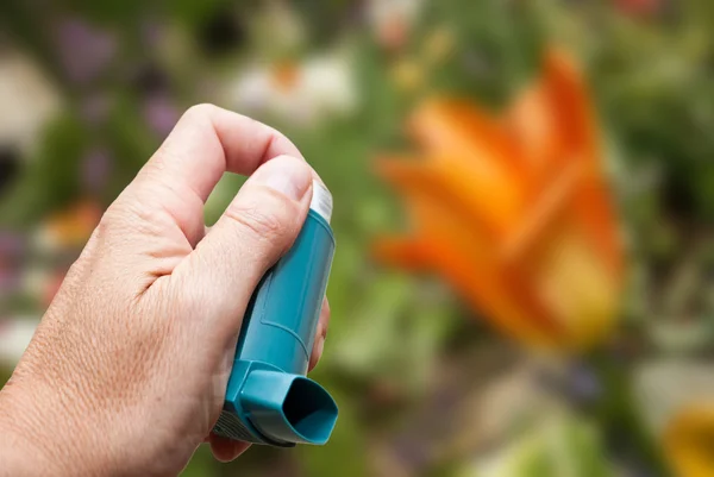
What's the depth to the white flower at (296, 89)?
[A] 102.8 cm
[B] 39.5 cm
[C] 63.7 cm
[C] 63.7 cm
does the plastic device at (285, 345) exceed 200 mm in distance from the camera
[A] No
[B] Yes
[B] Yes
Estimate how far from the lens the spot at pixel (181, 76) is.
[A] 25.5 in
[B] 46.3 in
[A] 25.5 in
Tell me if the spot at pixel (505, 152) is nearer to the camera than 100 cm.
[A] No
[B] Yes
[B] Yes
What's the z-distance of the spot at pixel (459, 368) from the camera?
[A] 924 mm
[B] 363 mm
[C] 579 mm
[C] 579 mm
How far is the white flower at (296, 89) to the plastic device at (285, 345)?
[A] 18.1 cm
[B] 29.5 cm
[B] 29.5 cm
